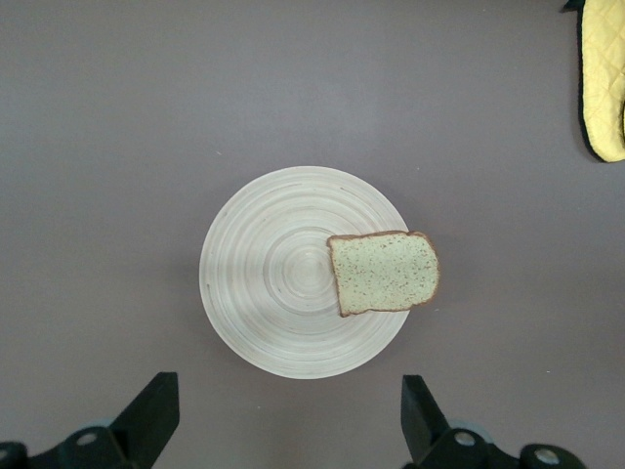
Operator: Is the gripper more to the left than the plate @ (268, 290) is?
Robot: no
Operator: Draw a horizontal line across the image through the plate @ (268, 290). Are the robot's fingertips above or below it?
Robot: below
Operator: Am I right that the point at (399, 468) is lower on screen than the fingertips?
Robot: yes
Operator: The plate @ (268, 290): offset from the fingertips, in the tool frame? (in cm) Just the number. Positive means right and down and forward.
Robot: (-5.9, 4.6, 37.9)
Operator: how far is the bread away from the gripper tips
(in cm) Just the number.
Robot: 36.1
